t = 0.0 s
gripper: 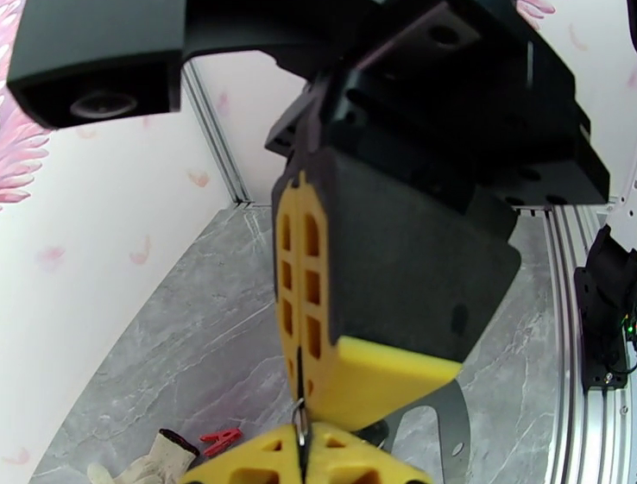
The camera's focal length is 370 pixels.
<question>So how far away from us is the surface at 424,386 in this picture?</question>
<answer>Estimated at 7.5 centimetres.</answer>
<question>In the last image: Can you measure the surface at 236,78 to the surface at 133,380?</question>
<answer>My estimate is 63.0 centimetres.</answer>
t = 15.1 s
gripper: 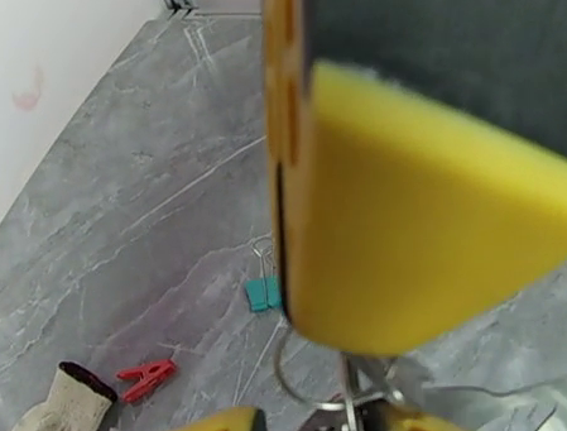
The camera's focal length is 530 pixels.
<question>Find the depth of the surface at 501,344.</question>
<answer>36.8 centimetres or so.</answer>
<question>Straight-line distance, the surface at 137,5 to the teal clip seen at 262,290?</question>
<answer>It's about 56.3 centimetres.</answer>
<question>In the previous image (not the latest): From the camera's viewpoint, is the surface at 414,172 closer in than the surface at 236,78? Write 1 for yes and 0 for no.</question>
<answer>1</answer>
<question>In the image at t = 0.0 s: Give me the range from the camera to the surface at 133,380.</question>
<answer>I'd say 50.1 centimetres.</answer>
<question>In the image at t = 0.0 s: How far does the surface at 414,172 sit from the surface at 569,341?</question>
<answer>About 44.0 centimetres.</answer>
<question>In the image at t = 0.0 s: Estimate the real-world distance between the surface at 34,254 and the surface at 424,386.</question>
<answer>Just about 62.0 centimetres.</answer>
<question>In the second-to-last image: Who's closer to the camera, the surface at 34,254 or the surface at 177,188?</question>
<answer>That would be the surface at 34,254.</answer>
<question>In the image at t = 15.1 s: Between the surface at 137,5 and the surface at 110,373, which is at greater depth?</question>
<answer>The surface at 137,5 is deeper.</answer>
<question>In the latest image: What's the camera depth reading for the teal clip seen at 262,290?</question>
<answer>44.5 centimetres from the camera.</answer>
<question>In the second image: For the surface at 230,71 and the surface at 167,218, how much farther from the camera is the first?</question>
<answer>Estimated 11.4 centimetres.</answer>
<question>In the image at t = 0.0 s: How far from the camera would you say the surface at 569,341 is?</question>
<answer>36.2 centimetres from the camera.</answer>
